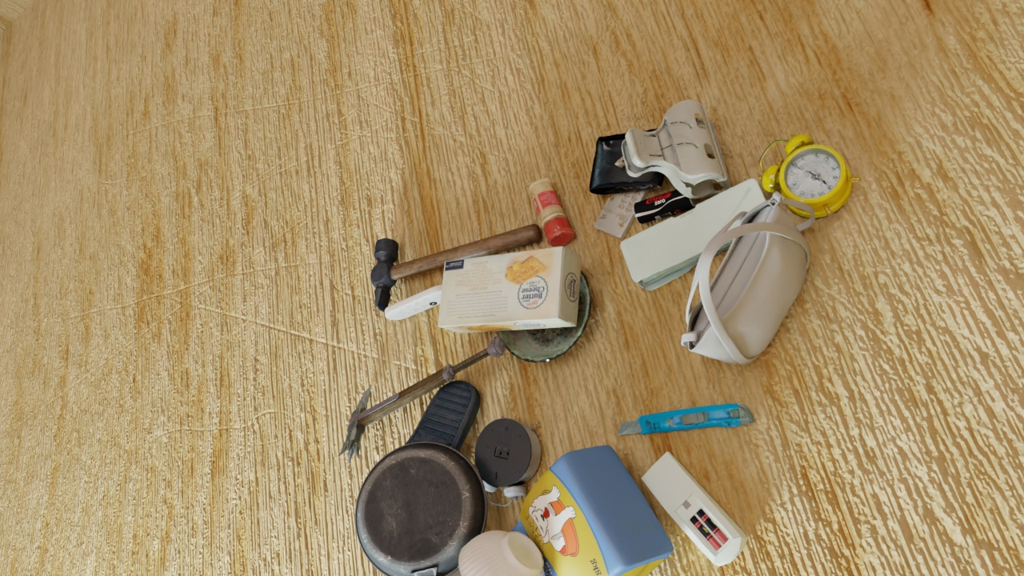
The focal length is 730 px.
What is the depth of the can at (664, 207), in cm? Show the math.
Opposite edges: (634, 215), (690, 199)
Real span ≈ 8.0 cm
Span in the image = √((690 - 634)² + (215 - 199)²) = 58 px
Depth = focal length · real span / span in the image = 730 · 8.0 / 58 = 100.7 cm
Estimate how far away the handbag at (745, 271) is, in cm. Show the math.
Opposite edges: (781, 194), (712, 359)
Real span ≈ 20.2 cm
Span in the image = √((781 - 712)² + (359 - 194)²) = 179 px
Depth = focal length · real span / span in the image = 730 · 20.2 / 179 = 82.4 cm
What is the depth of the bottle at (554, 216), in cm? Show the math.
Opposite edges: (536, 180), (565, 245)
Real span ≈ 10.8 cm
Span in the image = √((565 - 536)² + (245 - 180)²) = 71 px
Depth = focal length · real span / span in the image = 730 · 10.8 / 71 = 111.0 cm
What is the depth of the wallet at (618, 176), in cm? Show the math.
Opposite edges: (590, 177), (664, 177)
Real span ≈ 10.6 cm
Span in the image = 664 - 590 = 74 px
Depth = focal length · real span / span in the image = 730 · 10.6 / 74 = 104.6 cm
